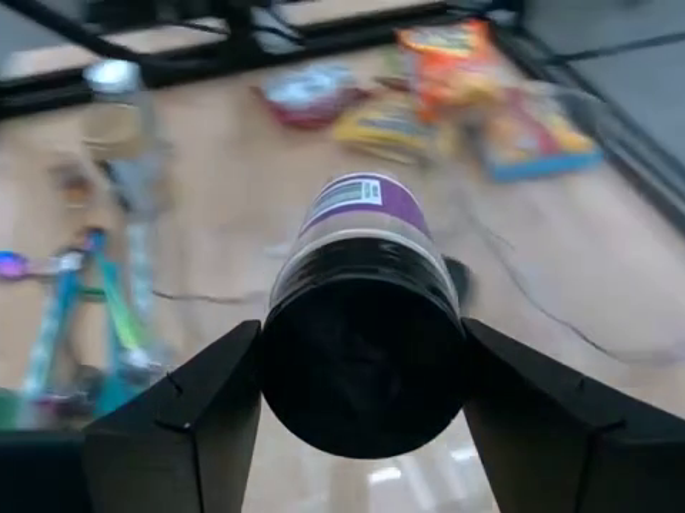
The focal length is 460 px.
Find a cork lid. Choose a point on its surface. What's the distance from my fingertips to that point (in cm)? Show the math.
Where the fingertips would meet: at (357, 336), depth ≈ 10.9 cm
Cork lid: at (112, 120), depth ≈ 43.4 cm
Ahead = object depth - fingertip depth = 43.4 - 10.9 = 32.5 cm
Right of the fingertips ≈ -20.1 cm
Down from the fingertips ≈ -14.9 cm
Straight-line distance = sqrt(ahead^2 + right^2 + down^2) = sqrt(32.5^2 + (-20.1)^2 + (-14.9)^2) = 41.0 cm
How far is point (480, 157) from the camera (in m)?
0.523
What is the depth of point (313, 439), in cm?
9.2
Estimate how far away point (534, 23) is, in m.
0.725
